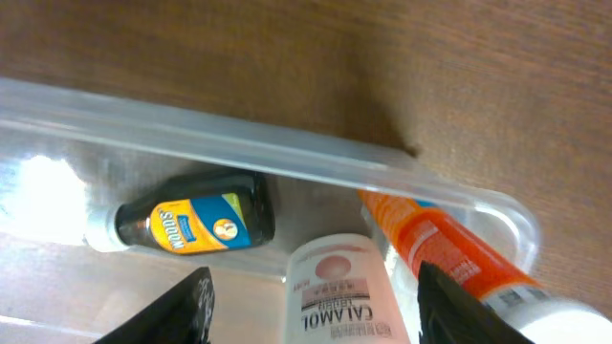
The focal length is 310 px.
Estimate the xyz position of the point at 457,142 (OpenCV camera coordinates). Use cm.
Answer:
(9.9, -1.8, 19.8)

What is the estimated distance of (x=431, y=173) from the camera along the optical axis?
204mm

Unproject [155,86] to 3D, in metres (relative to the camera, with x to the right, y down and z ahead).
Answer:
(-0.092, -0.053, 0.192)

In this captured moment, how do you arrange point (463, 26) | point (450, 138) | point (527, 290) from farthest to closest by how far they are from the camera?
1. point (450, 138)
2. point (463, 26)
3. point (527, 290)

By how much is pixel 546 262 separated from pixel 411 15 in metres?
0.199

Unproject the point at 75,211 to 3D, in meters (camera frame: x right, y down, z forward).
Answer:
(-0.163, 0.029, 0.220)

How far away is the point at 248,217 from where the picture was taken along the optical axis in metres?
0.180

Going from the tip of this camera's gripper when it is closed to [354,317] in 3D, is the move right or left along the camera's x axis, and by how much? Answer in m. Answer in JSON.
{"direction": "right", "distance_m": 0.025}

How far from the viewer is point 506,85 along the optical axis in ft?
0.610

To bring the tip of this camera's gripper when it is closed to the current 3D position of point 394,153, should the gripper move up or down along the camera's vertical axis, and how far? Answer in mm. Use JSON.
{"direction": "up", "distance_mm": 46}

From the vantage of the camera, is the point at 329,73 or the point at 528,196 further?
the point at 528,196

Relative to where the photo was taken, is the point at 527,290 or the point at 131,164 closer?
the point at 527,290

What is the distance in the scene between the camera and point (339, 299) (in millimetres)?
158

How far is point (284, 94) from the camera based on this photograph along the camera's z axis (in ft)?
0.627

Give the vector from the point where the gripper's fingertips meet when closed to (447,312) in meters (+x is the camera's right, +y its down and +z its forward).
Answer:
(0.035, 0.000, -0.020)

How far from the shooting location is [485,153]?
0.199 metres

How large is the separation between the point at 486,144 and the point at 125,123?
0.751 ft

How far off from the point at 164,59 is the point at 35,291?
21.8 centimetres

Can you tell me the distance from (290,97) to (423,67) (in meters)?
0.082

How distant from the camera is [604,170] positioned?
201mm

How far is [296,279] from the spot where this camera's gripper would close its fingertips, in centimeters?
9.7

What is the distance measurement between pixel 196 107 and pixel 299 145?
70 millimetres

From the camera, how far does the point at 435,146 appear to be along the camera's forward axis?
199mm

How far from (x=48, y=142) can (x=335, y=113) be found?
0.624 feet

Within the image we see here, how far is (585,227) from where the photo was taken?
214 mm

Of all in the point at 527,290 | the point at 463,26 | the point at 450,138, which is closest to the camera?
the point at 527,290
